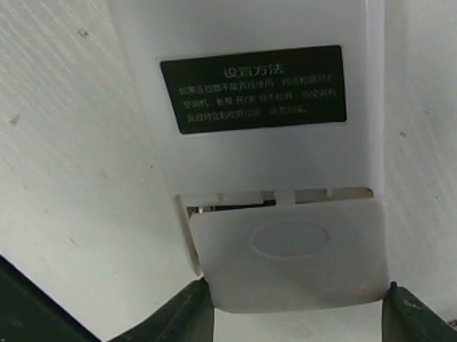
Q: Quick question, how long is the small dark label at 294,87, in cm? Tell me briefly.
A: That's around 3.6 cm.
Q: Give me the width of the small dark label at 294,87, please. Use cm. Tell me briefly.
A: Probably around 1.6 cm.
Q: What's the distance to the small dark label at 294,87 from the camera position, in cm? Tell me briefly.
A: Roughly 10.8 cm from the viewpoint.
